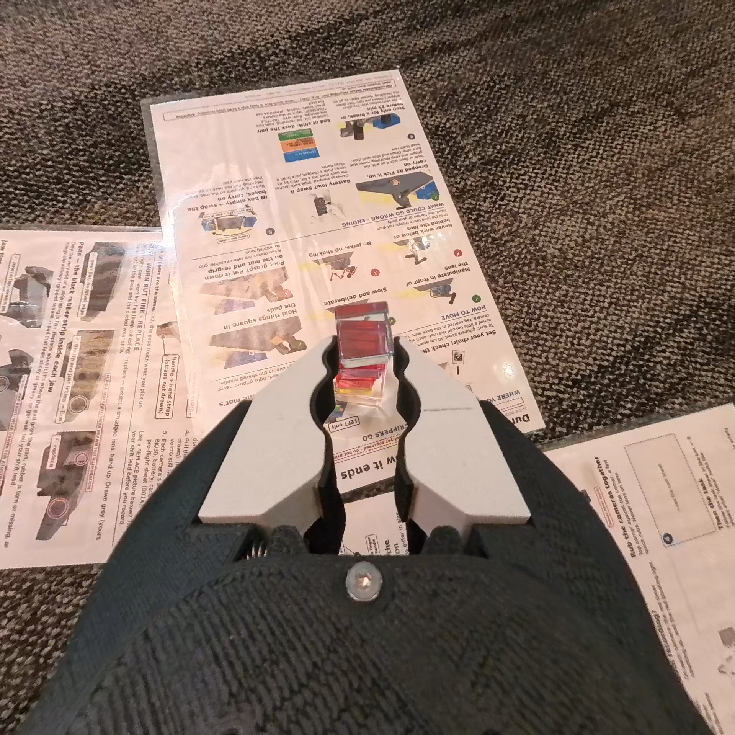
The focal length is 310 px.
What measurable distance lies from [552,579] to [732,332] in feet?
1.409

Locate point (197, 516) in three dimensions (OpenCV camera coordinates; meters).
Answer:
(-0.035, 0.031, 0.064)

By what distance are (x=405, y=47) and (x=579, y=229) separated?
0.307 m

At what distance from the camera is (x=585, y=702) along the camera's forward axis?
0.039 metres

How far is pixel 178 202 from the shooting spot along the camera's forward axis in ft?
0.999

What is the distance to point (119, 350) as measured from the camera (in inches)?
10.51

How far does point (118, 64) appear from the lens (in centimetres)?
34.0

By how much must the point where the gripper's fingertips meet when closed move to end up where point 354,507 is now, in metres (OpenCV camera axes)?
(-0.010, 0.126, 0.094)

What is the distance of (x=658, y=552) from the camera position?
0.255m

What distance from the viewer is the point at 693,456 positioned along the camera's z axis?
276mm

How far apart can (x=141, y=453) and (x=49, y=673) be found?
0.491 ft

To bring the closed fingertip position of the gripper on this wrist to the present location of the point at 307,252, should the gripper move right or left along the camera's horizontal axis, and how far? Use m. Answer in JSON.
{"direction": "left", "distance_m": 0.058}

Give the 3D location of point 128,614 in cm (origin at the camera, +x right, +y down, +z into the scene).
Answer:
(-3.9, 4.0, 5.0)

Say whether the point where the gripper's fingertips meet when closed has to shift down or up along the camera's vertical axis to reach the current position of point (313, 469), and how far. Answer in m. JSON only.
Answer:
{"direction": "down", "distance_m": 0.038}

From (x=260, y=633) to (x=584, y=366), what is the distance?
0.334 m

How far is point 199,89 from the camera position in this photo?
341 millimetres

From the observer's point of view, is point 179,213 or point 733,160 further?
point 733,160

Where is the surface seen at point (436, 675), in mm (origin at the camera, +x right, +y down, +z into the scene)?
(9, 41, 41)

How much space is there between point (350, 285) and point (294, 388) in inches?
8.43

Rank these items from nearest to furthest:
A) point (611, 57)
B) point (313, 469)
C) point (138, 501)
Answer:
point (313, 469) → point (138, 501) → point (611, 57)

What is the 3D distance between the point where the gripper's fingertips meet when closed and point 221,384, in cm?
17.1

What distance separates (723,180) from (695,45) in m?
0.221

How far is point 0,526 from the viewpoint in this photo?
0.753ft

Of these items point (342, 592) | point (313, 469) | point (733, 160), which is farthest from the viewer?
point (733, 160)

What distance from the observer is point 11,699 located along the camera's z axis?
0.207m

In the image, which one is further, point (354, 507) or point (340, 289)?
point (340, 289)

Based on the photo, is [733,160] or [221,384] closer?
[221,384]
